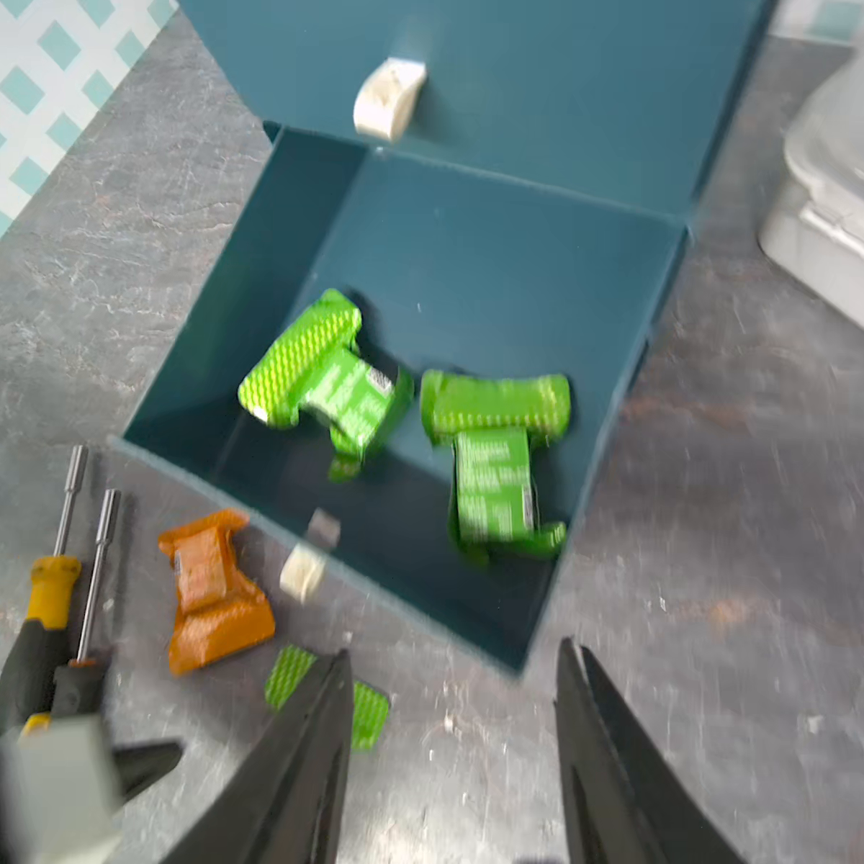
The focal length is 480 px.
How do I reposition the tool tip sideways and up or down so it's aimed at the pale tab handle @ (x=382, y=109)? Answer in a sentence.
Pointing the fingers straight at the pale tab handle @ (x=382, y=109) calls for a shift of 20 millimetres to the left and 100 millimetres up.
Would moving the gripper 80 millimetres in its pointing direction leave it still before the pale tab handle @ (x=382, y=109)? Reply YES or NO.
YES
